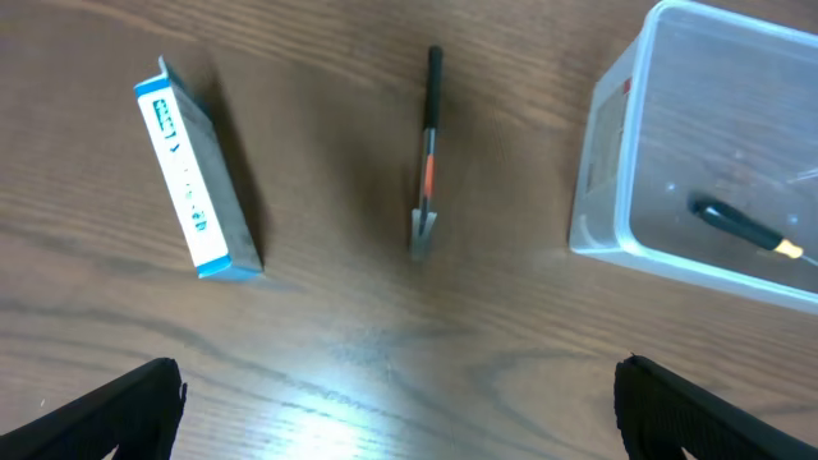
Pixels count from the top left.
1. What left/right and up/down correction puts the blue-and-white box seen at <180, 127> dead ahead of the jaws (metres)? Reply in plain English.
Before approaching the blue-and-white box, the arm must first move 0.146 m left and 0.016 m up.
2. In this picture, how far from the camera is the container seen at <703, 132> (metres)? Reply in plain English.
The depth of the container seen at <703, 132> is 0.382 m.
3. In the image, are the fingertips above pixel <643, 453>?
Yes.
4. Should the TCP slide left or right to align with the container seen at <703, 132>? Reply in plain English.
To grasp the container seen at <703, 132>, the jaws have to slide right.
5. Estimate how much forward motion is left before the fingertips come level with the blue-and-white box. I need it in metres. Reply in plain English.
The forward offset of the blue-and-white box from the gripper's fingertips along the gripper's pointing direction is 0.193 m.
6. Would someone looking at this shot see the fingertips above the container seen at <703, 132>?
No.
